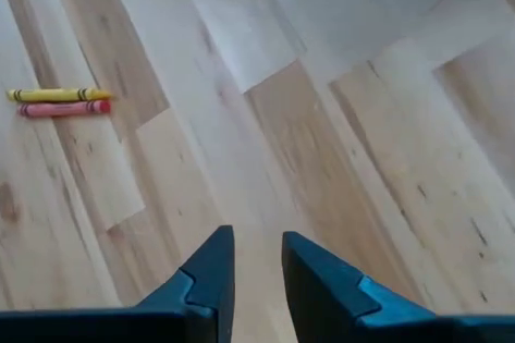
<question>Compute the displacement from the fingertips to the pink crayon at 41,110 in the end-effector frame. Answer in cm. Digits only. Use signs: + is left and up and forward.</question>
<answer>[15, 2, 16]</answer>
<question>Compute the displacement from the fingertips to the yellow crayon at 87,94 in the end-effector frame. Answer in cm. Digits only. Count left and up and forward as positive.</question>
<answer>[11, 3, 15]</answer>
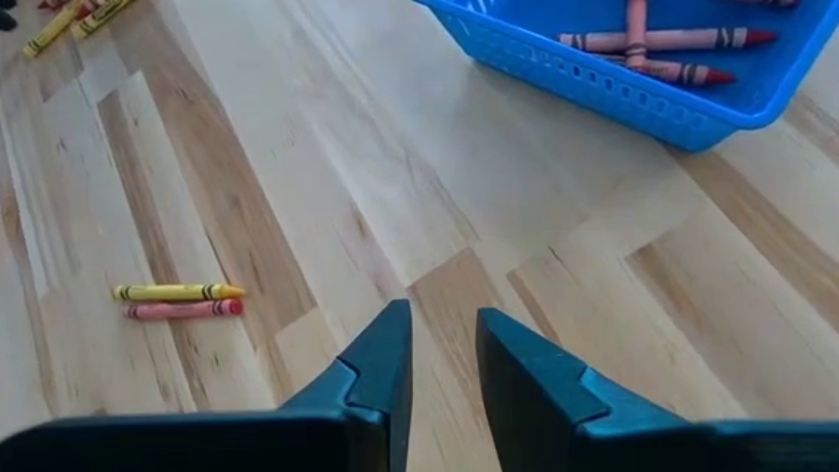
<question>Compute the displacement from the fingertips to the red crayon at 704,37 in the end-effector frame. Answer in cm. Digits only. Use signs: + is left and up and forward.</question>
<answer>[-12, 7, 13]</answer>
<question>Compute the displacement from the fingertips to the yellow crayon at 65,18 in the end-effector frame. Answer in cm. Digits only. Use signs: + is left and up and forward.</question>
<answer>[29, 9, 32]</answer>
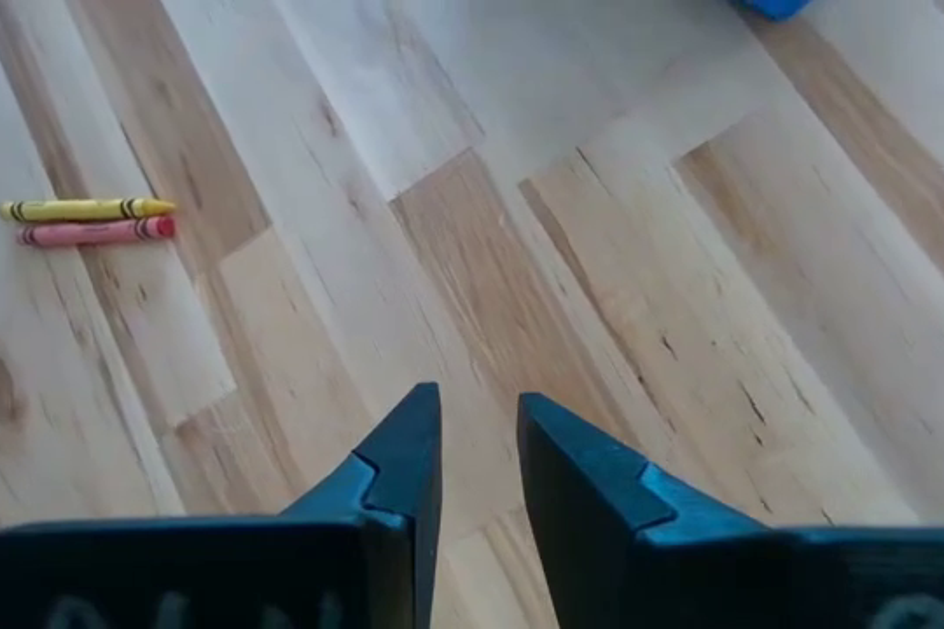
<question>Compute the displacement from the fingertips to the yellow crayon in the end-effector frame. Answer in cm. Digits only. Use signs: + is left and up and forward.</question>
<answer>[17, 1, 15]</answer>
